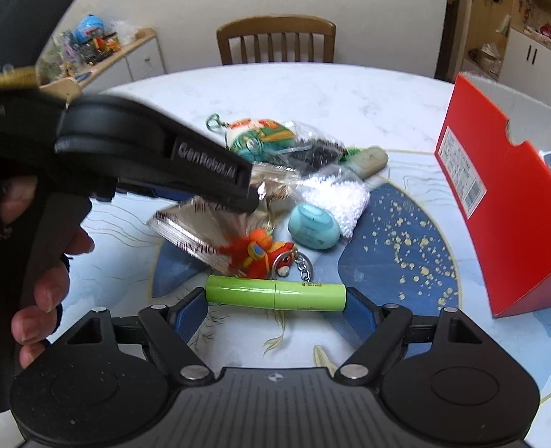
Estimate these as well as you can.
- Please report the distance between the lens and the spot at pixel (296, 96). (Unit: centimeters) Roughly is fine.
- The camera sees the spot at pixel (296, 96) at a depth of 37 centimeters.
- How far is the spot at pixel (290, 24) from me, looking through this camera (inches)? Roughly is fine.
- Looking through the camera, the spot at pixel (290, 24) is about 32 inches away.
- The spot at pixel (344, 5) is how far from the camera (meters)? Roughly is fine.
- The spot at pixel (344, 5) lies at roughly 0.81 meters from the camera.
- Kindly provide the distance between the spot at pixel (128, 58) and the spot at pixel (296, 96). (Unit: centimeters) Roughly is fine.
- The segment joining the spot at pixel (128, 58) and the spot at pixel (296, 96) has a length of 76 centimeters.
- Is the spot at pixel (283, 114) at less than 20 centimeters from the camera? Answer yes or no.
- No
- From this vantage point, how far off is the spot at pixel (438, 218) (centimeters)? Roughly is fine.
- The depth of the spot at pixel (438, 218) is 22 centimeters.
